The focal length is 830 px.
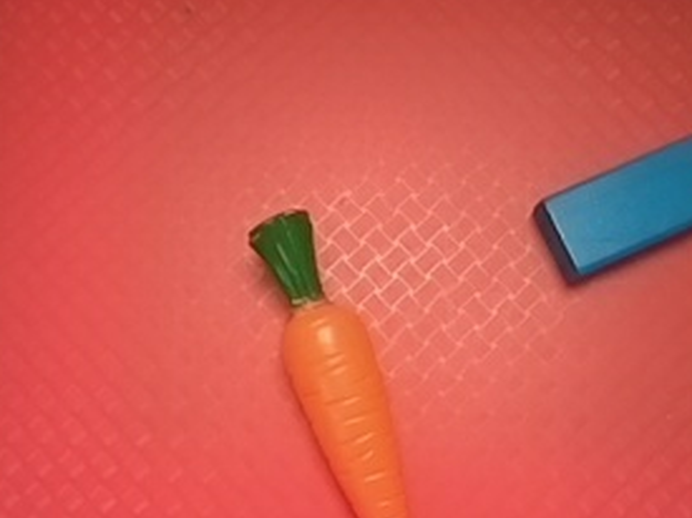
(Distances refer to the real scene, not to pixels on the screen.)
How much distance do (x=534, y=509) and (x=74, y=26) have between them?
24.0 centimetres

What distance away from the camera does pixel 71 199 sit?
11.81 inches

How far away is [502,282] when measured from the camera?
0.964 feet

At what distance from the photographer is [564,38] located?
0.32 metres

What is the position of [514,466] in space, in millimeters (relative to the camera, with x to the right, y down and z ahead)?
(58, 70, 277)

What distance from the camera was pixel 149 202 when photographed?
300 millimetres

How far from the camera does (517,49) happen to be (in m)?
0.32

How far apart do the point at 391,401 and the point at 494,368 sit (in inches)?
1.48

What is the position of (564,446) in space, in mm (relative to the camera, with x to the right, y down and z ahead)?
(75, 63, 279)

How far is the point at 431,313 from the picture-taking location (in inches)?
11.43

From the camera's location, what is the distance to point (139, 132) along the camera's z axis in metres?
0.31

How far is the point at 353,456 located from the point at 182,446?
0.06m

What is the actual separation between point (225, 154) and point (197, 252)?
0.04 metres

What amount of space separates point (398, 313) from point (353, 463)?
0.06 meters

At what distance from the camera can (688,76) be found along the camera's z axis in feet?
1.03

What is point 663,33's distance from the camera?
31.8 centimetres

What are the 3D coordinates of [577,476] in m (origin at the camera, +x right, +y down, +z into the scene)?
(0.079, 0.073, 0.277)

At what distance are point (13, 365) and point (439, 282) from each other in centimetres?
15.2
